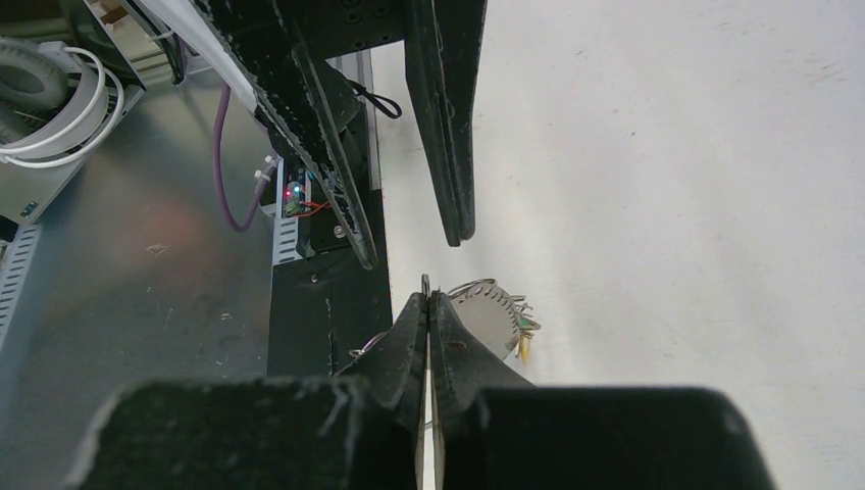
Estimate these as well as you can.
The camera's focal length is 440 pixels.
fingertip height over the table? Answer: ~25.1 cm
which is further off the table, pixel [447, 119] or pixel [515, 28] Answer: pixel [447, 119]
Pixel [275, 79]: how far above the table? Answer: ~31.2 cm
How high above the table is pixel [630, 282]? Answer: ~0.0 cm
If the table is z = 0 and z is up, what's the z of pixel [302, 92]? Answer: ~30.7 cm
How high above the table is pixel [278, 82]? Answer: ~31.1 cm
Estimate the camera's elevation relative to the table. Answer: ~38.9 cm
